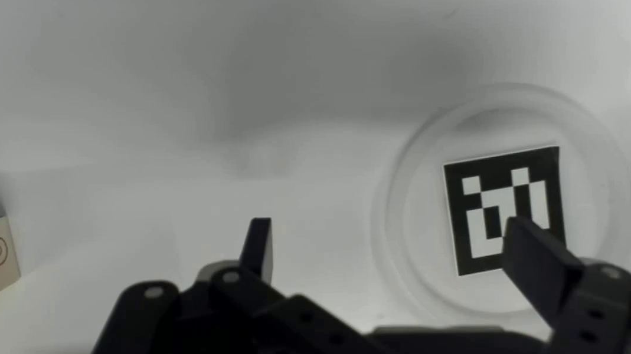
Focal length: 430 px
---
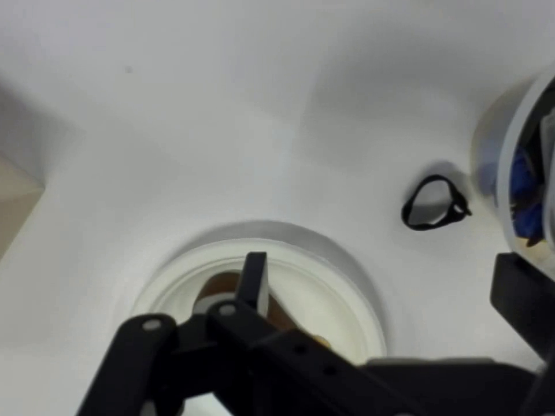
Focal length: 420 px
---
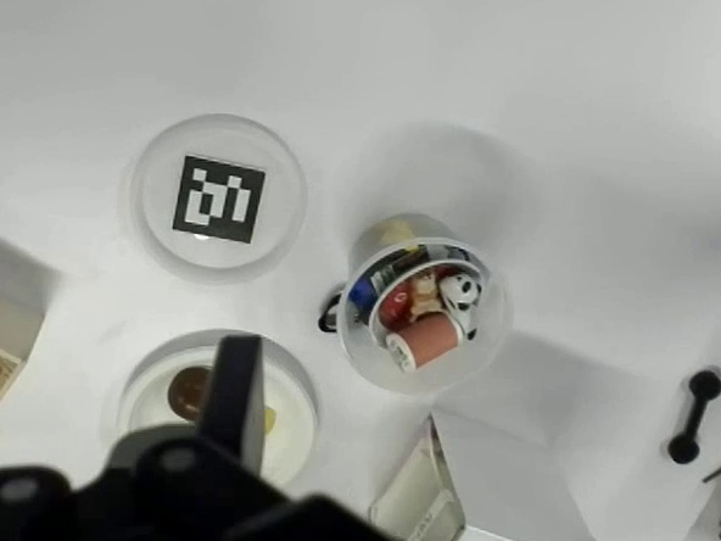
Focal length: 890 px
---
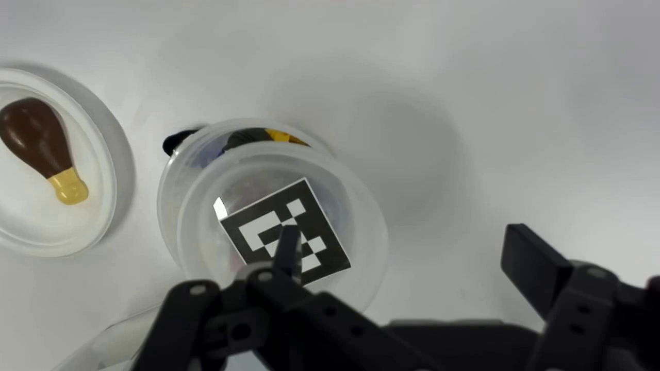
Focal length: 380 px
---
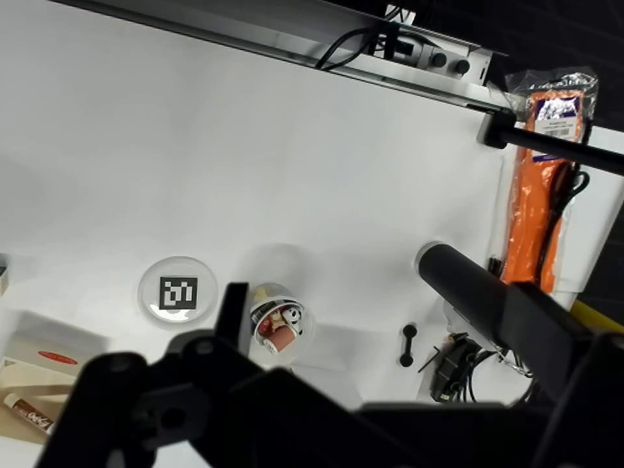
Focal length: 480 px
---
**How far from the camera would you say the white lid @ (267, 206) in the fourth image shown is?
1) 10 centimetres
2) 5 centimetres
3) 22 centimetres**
3

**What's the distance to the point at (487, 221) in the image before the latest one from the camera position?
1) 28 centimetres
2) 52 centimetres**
1

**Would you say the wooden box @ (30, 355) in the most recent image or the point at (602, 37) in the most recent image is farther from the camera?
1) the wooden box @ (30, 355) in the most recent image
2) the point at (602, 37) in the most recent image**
2

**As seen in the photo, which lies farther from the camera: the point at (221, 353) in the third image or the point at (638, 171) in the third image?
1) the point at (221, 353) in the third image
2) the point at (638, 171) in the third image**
2

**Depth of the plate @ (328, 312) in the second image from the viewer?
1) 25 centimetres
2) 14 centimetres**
1

